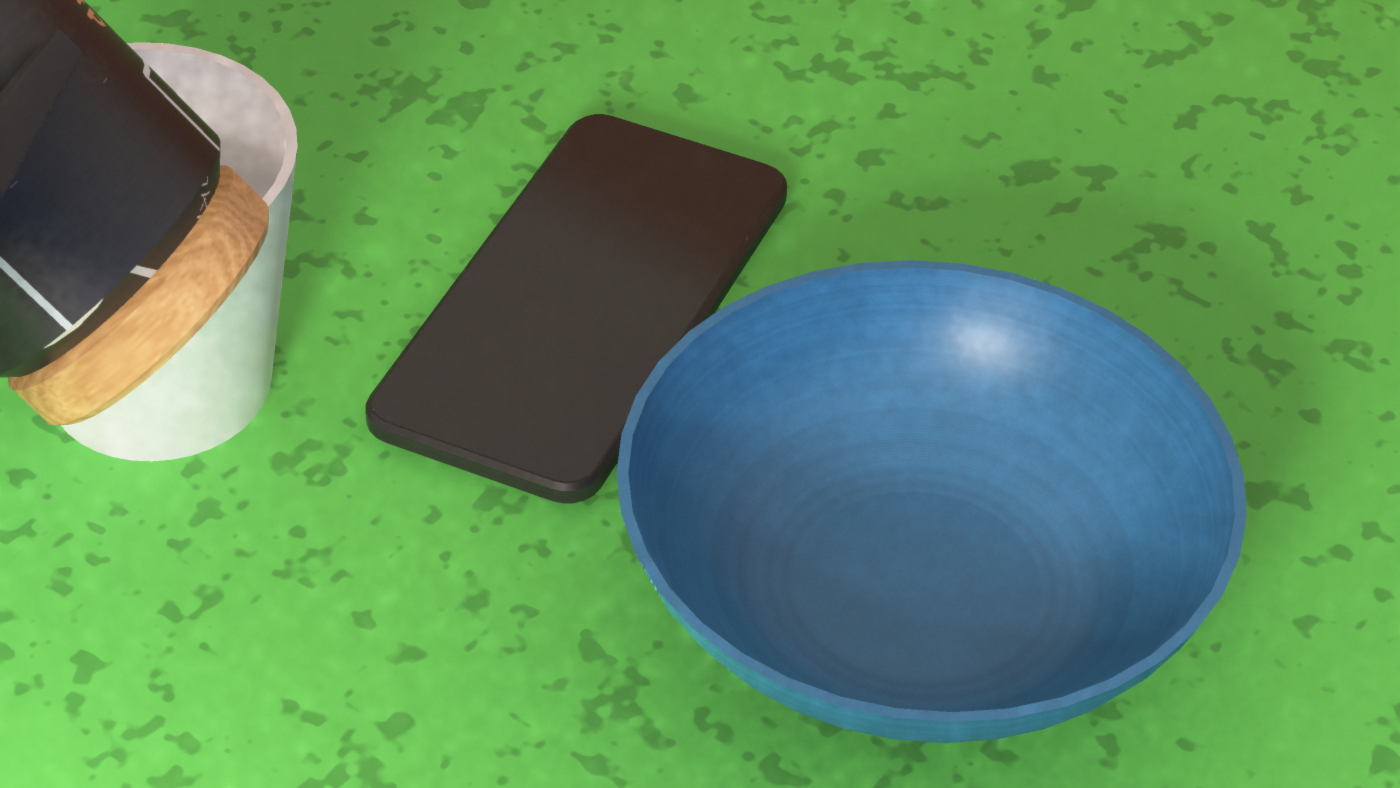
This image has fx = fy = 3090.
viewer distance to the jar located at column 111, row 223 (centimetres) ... 62.8
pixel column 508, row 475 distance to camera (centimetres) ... 85.0
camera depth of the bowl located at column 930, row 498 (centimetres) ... 84.9
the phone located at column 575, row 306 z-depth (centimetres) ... 89.4
